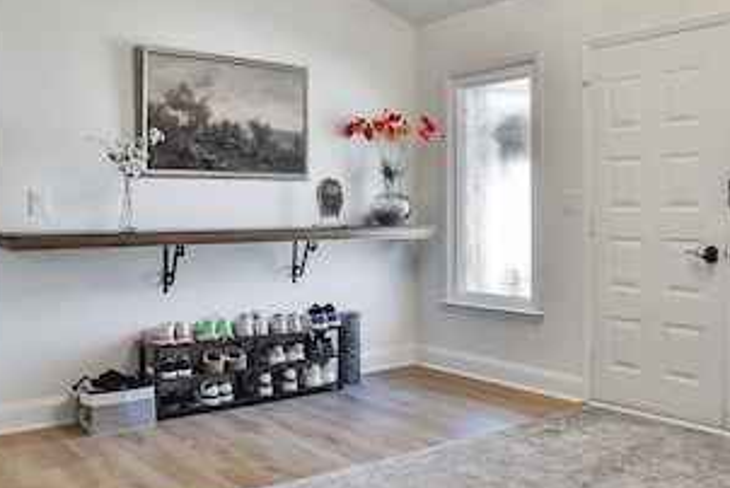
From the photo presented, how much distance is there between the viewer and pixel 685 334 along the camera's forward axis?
382 cm

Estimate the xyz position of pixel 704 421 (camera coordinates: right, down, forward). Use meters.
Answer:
(1.72, 0.90, 3.73)

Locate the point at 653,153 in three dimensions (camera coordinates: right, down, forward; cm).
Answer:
(154, -48, 391)

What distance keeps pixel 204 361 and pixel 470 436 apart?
1.60 m

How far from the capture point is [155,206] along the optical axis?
4503 millimetres

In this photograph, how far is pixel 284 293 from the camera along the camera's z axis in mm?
5003

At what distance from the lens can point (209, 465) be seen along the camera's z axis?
353cm

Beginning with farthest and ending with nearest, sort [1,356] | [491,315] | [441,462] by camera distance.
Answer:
1. [491,315]
2. [1,356]
3. [441,462]

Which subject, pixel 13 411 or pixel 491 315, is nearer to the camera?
pixel 13 411

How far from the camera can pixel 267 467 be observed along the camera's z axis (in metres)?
3.47

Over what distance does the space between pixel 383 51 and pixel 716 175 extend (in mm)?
2549

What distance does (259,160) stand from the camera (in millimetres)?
4832

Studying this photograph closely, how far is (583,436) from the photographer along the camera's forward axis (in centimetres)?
369

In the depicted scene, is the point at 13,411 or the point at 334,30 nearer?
the point at 13,411

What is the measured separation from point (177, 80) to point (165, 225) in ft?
2.70

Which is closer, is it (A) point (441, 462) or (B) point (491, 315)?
(A) point (441, 462)

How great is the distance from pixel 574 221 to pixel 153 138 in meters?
2.38

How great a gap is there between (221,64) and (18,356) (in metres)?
1.91

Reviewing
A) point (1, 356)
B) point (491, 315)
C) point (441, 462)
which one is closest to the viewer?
point (441, 462)

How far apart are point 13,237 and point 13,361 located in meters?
0.72

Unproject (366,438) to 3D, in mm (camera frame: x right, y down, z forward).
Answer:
(23, 950, 3841)

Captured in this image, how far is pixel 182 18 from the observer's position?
14.9 ft

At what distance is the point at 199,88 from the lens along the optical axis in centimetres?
458
